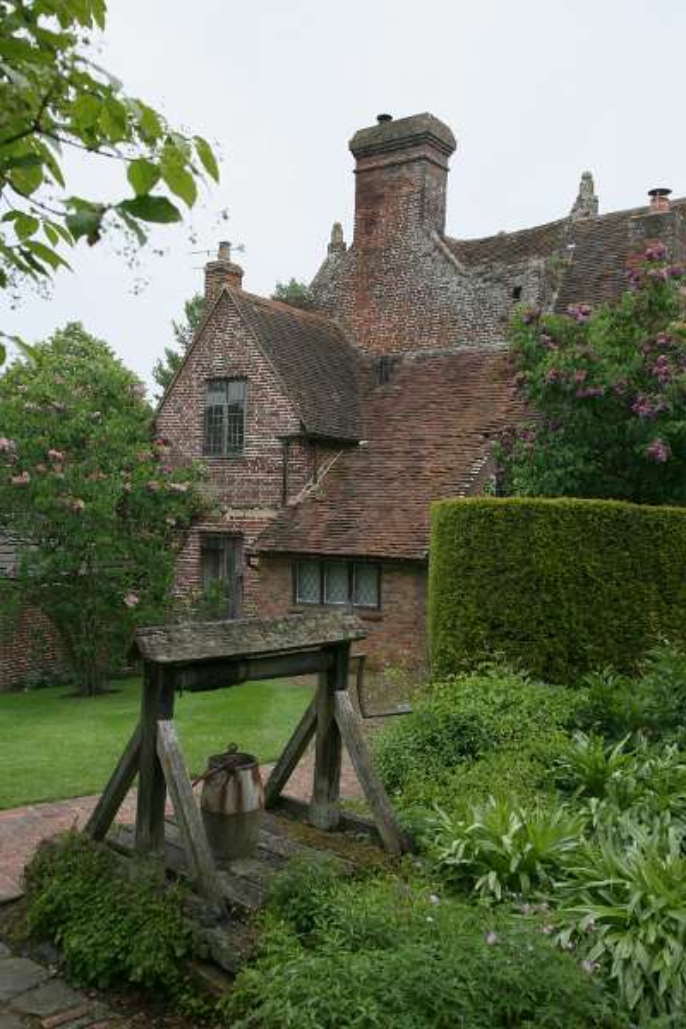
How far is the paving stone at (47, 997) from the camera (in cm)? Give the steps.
Endpoints: (16, 1011), (73, 990)
True span ≈ 32.8 cm
Apparent span = √((73 − 16)² + (1011 − 990)²) = 61 px
Focal length ≈ 910 px
Distance from the camera = focal length × true span ÷ apparent span = 910 × 32.8 ÷ 61 = 489.3 cm
